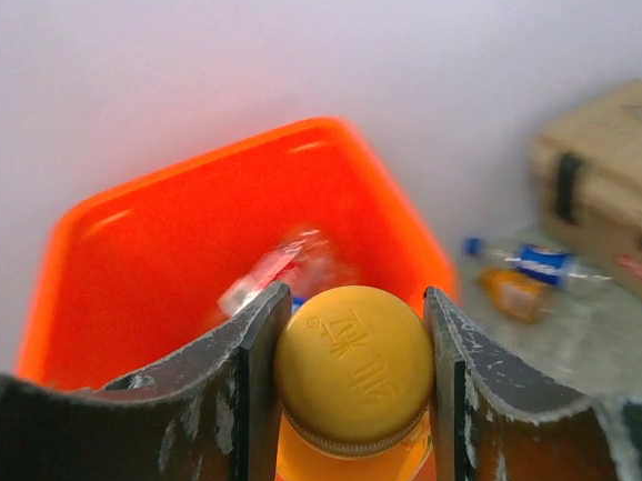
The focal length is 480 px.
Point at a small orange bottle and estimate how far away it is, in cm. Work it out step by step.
Position in the image: (354, 363)
Endpoints: (279, 393), (430, 393)
Apparent size = 430 − 279 = 151 px
Physical size ≈ 3.5 cm
Depth = focal length × physical size ÷ apparent size = 480 × 3.5 ÷ 151 = 11.1 cm
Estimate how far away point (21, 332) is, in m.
0.56
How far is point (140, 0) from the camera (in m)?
0.43
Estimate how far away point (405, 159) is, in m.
0.66
